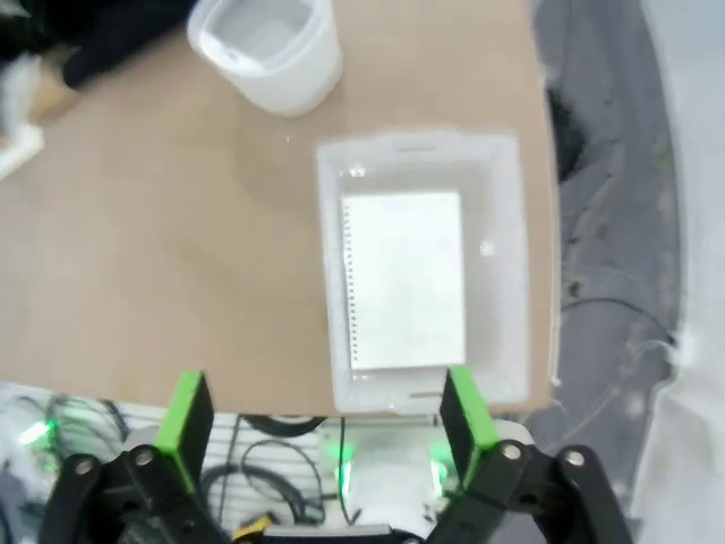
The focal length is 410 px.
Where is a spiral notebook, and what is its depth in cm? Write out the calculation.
Pixel: (403, 238)
Edge pixels: (400, 194), (408, 366)
Span in pixels = √((408 - 400)² + (366 - 194)²) = 172 px
Real span ≈ 21.0 cm
Distance = focal length · real span / span in pixels = 410 · 21.0 / 172 = 50.1 cm
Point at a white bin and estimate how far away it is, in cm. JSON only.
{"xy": [283, 67], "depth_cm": 35.4}
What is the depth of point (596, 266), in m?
1.326
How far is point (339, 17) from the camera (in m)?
0.473
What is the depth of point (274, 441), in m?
0.666
